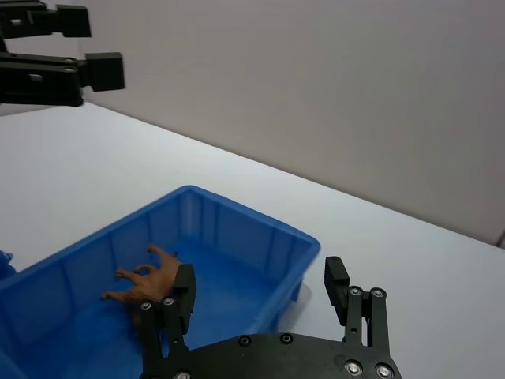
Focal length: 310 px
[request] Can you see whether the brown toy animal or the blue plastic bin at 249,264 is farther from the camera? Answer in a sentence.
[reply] For the brown toy animal versus the blue plastic bin at 249,264, the deeper object is the blue plastic bin.
